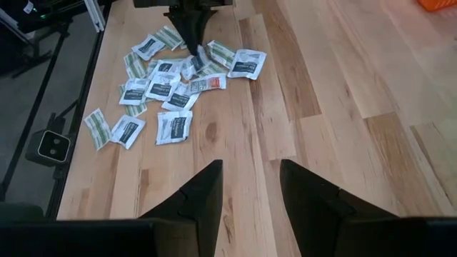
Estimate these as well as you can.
Which direction, right or left, would a robot push the green-and-white strip at (96,122) to get it to the white packet at (175,121)?
[A] left
[B] right
Answer: [B]
Which way sideways should the thin packet at (129,126) move so that it sits halfway across the photo horizontally?
[A] right
[B] left
Answer: [A]
